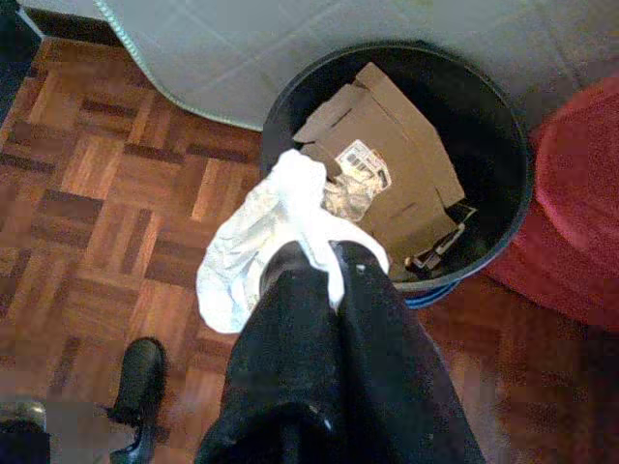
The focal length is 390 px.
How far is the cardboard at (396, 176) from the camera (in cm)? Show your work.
Real size ~ 22.1 cm
Endpoints: (332, 98), (445, 236)
Size in the image = sqrt((445 - 332)**2 + (236 - 98)**2) = 178 px
Depth = focal length * real size / size in the image = 390 * 22.1 / 178 = 48.4 cm
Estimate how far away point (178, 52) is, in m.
0.55
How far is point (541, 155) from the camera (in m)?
0.40
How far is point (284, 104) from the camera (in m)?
0.44
